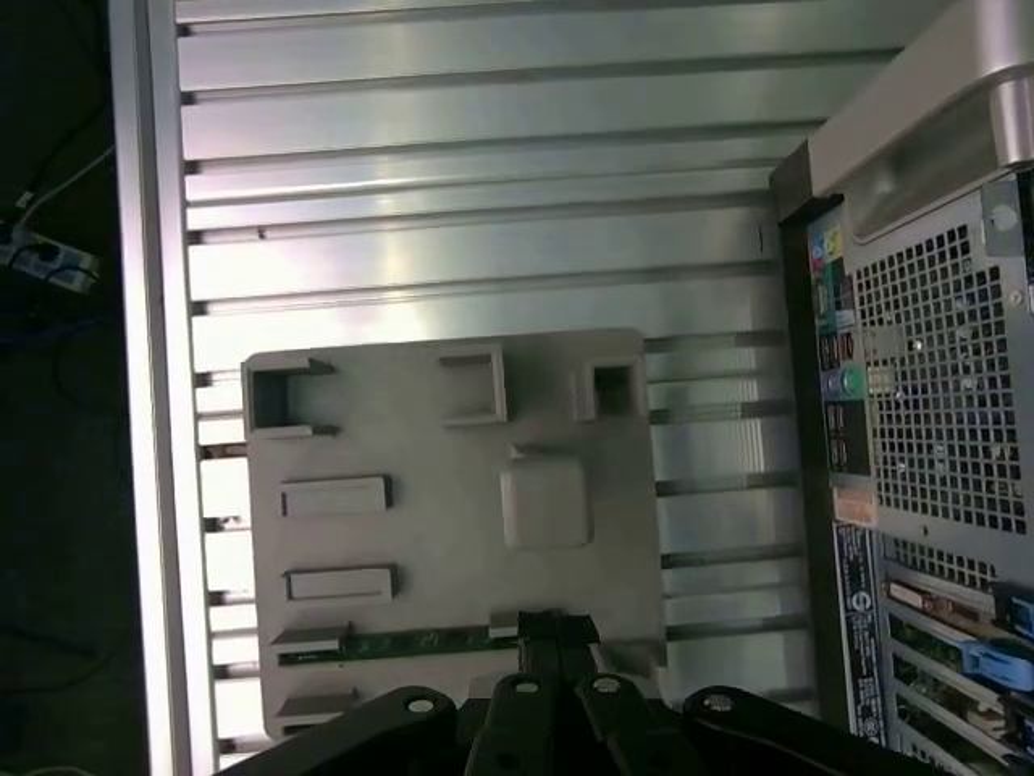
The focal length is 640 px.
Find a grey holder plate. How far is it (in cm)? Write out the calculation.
Location: (419, 550)
Endpoints: (255, 545), (656, 518)
Apparent size = √((656 − 255)² + (545 − 518)²) = 402 px
Physical size ≈ 21.6 cm
Depth = focal length × physical size ÷ apparent size = 640 × 21.6 ÷ 402 = 34.4 cm
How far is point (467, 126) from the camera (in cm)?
35.9
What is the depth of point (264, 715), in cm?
33.6
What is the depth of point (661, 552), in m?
0.352
